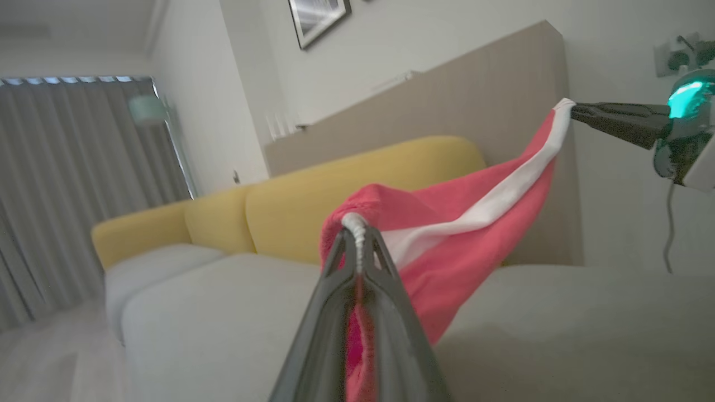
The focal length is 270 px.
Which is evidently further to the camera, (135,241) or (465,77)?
(135,241)

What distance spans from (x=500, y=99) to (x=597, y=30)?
360mm

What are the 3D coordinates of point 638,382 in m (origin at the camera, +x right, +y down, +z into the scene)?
(0.286, 0.173, 0.259)

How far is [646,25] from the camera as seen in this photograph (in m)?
0.675

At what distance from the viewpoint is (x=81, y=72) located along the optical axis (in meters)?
2.471

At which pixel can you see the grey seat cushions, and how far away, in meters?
[223,312], 0.688 meters

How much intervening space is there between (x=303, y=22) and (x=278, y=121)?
0.581 meters

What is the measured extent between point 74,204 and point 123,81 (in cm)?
134.5

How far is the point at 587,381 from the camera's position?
0.905ft

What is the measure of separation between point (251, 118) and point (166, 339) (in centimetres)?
139.3

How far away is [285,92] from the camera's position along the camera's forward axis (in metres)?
1.828

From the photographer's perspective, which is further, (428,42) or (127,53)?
(127,53)

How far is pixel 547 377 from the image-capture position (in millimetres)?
295

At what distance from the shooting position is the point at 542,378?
29.5cm

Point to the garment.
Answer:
(464, 235)

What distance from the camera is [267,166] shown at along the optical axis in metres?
1.741

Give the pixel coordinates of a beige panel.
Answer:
(475,94)

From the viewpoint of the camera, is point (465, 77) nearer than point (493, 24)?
Yes

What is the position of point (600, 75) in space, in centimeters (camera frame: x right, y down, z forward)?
(71.9, -40.9, 77.3)

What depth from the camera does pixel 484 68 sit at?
0.765m
